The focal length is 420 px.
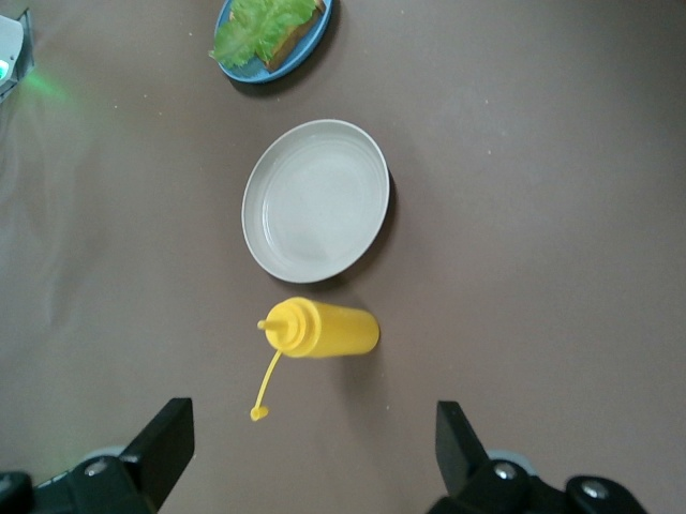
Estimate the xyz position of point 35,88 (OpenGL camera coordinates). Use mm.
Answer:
(-658, 363, -874)

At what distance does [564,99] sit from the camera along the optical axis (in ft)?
1.337

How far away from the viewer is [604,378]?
350 millimetres

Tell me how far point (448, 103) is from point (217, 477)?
0.515m

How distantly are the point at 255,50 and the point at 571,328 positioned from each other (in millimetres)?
521

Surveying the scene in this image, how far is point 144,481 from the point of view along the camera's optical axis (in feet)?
0.373

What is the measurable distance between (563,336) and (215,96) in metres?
0.565

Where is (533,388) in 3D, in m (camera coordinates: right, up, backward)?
(0.169, -0.117, -0.371)

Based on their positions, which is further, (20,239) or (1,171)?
(1,171)

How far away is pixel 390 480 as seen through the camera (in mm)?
407

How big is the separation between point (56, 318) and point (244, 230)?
1.391 ft

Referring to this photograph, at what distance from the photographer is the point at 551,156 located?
40.3 cm

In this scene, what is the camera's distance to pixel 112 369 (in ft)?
2.007

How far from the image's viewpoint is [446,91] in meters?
0.464

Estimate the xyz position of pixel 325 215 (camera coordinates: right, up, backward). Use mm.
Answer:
(-24, 51, -495)

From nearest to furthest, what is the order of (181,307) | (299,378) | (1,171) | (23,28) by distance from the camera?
(299,378) < (181,307) < (1,171) < (23,28)

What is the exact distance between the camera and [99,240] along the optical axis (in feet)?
2.238

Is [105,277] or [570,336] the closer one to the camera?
[570,336]

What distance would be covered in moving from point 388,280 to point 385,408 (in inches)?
5.25

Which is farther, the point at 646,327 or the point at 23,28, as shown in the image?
the point at 23,28

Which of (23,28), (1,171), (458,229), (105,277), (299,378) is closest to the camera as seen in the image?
(458,229)

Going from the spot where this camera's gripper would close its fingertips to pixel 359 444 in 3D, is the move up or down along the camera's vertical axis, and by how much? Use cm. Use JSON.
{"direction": "down", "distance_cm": 13.3}

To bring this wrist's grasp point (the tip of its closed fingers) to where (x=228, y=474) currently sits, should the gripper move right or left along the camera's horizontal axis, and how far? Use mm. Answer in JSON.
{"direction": "left", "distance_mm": 128}

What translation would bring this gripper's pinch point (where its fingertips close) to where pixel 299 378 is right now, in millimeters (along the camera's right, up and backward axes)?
(-42, -77, -310)

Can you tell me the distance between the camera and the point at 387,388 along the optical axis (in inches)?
16.81

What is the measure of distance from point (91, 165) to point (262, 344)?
0.497 m

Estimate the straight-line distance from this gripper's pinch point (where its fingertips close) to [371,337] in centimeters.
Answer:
25.9
